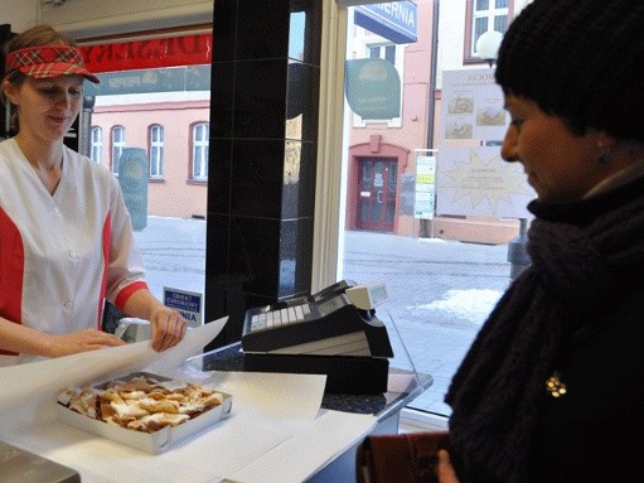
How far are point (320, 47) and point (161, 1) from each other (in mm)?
905

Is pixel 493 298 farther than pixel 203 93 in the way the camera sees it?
No

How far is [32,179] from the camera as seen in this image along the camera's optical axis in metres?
1.61

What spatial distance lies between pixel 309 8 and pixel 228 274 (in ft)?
3.55

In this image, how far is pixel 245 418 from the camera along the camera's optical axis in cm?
130

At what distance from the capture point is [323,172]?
9.15 ft

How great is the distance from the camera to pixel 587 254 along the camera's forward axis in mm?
710

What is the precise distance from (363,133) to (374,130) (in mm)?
50

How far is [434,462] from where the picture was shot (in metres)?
0.90

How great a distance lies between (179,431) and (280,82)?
66.1 inches

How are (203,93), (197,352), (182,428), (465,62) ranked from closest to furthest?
(182,428) → (197,352) → (465,62) → (203,93)

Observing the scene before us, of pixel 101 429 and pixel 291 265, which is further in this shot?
pixel 291 265

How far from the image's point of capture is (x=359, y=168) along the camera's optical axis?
9.31 feet

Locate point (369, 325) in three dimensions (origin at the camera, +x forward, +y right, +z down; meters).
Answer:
(1.49, 0.10, 0.18)

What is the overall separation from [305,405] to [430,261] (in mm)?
1444

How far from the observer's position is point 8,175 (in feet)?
5.15

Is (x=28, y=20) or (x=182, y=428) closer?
(x=182, y=428)

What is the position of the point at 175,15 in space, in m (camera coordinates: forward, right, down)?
(3.09, -0.66, -1.02)

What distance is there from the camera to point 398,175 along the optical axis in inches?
108

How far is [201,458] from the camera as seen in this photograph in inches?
43.7

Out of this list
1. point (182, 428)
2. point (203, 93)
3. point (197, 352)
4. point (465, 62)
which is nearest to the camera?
point (182, 428)

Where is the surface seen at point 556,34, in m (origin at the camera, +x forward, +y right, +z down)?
(0.72, 0.24, -0.21)

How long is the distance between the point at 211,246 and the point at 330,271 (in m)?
0.50
